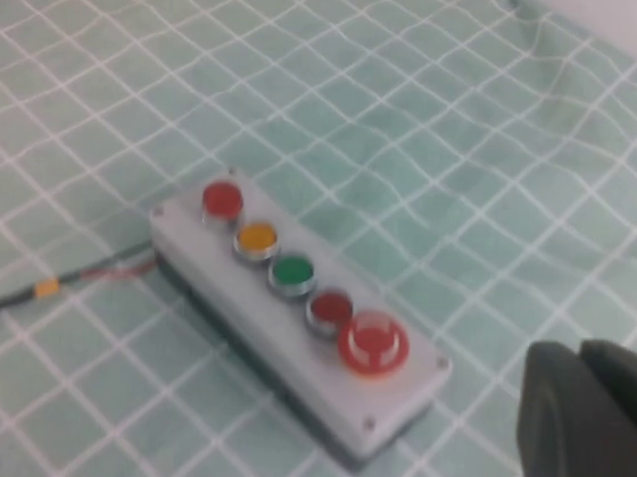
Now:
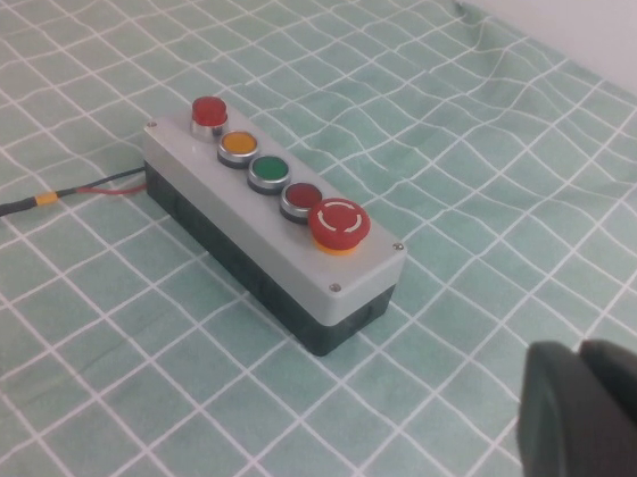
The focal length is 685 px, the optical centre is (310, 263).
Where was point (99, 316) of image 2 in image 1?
[108, 433]
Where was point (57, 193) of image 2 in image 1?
[59, 280]
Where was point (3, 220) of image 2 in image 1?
[2, 315]
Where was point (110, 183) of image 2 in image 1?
[118, 262]
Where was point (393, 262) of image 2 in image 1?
[435, 386]
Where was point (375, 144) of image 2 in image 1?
[415, 192]
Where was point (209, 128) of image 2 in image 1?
[223, 218]
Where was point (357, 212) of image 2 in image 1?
[394, 332]
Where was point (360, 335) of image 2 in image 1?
[399, 444]
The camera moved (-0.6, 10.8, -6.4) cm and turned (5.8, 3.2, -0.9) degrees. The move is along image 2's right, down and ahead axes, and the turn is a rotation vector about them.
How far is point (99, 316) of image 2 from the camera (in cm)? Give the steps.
Match in image 1: (108, 433)
Lens distortion: small
Without the rotation = (108, 433) rotated by (-5.8, -3.2, 0.9) degrees = (55, 509)
Disparity in y = 509 - 316 = 193 px
Pixels from centre = 509 - 263 = 246 px
Depth = (focal length * move down - pixels from centre * move ahead) / disparity = (685 * 10.8 - 246 * (-6.4)) / 193 = (7398 - (-1574.4)) / 193 = 8972.4 / 193 = 46.5 cm
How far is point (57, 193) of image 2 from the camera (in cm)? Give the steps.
Match in image 1: (59, 280)
Lens distortion: small
Without the rotation = (59, 280) rotated by (-5.8, -3.2, 0.9) degrees = (12, 347)
Disparity in y = 347 - 193 = 154 px
Pixels from centre = 347 - 263 = 84 px
Depth = (focal length * move down - pixels from centre * move ahead) / disparity = (685 * 10.8 - 84 * (-6.4)) / 154 = (7398 - (-537.6)) / 154 = 7935.6 / 154 = 51.5 cm
